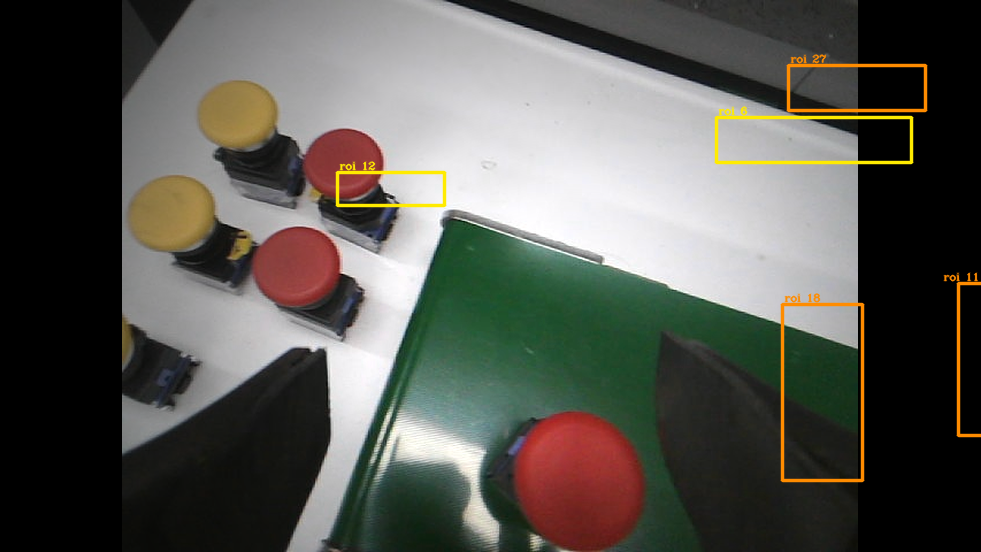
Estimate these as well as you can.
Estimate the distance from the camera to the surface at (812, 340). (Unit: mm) About 264mm from the camera.
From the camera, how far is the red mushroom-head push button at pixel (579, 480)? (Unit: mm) Estimated at 159mm.
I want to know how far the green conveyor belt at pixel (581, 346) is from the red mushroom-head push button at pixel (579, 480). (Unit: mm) I get 100mm.
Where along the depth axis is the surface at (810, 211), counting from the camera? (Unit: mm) That's 372mm.
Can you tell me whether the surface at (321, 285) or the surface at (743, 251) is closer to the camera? the surface at (321, 285)
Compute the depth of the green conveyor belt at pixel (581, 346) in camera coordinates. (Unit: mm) That's 256mm.
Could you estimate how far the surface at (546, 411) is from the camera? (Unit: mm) Depth: 244mm.
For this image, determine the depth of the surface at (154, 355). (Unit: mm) 268mm or so.
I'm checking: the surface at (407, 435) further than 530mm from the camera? nope
